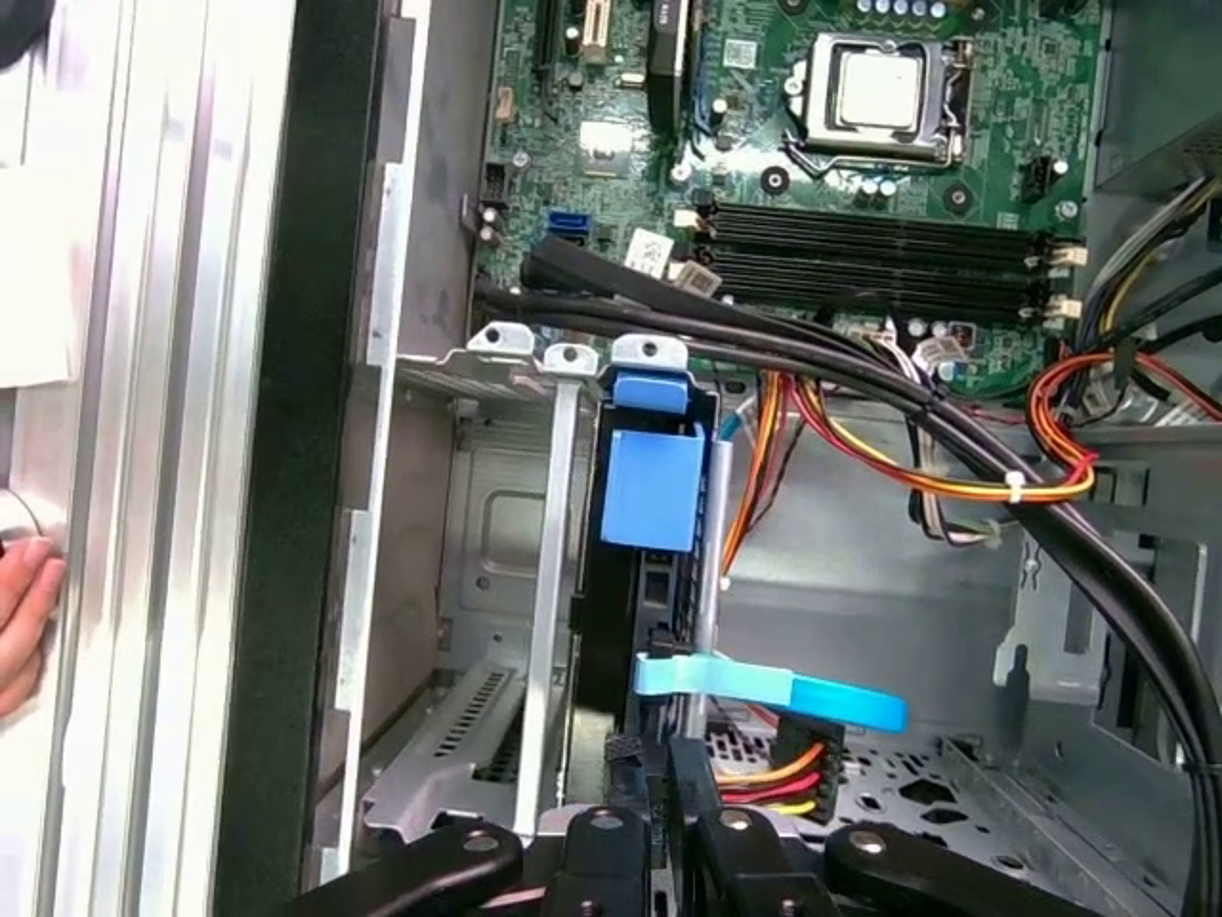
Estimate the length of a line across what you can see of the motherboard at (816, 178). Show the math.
True span ≈ 24.6 cm
Edge pixels: (488, 149), (1082, 203)
Span in pixels = sqrt((1082 - 488)^2 + (203 - 149)^2) = 596 px
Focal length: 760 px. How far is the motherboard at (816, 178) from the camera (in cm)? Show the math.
Depth = focal length * true span / span in pixels = 760 * 24.6 / 596 = 31.4 cm
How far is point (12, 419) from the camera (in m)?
0.345
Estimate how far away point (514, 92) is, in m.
0.315
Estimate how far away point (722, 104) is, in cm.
30.8
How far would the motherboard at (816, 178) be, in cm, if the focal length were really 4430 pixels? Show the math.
Depth = focal length * true span / span in pixels = 4430 * 24.6 / 596 = 182.8 cm
